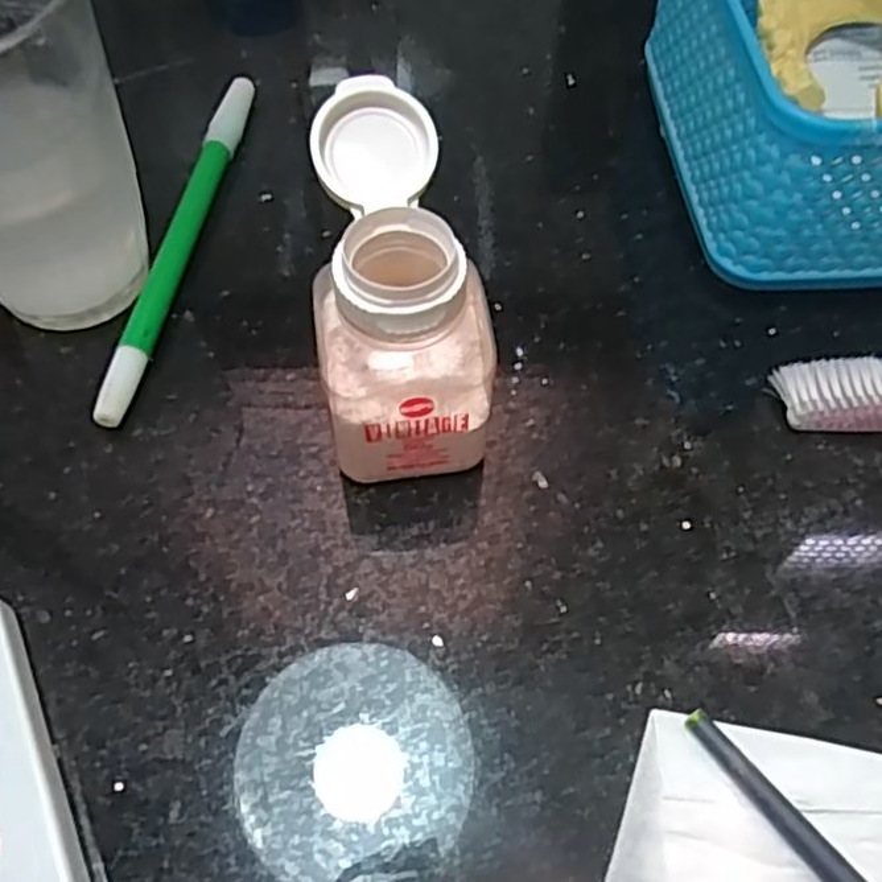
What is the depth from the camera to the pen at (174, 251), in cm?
26.1
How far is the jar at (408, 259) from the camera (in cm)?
20.5
